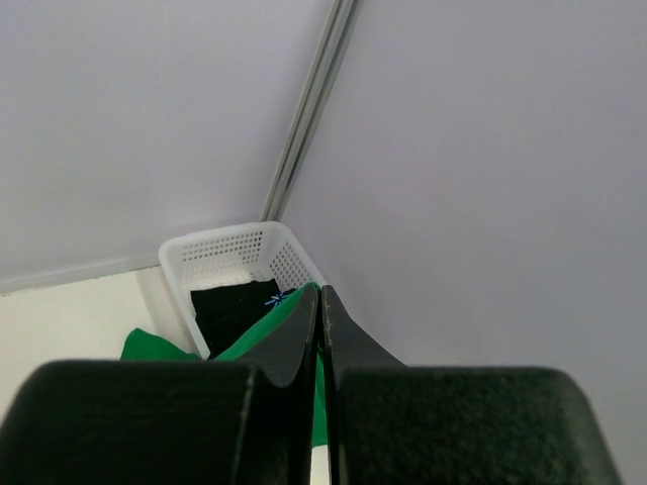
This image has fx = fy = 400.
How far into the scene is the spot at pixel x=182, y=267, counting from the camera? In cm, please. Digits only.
72.5
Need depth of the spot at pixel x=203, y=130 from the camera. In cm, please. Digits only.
62.6
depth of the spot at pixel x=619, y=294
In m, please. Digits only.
0.381
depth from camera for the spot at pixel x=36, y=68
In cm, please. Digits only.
44.8
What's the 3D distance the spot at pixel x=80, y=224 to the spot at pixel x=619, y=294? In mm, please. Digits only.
735
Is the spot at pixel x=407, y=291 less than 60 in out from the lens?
yes
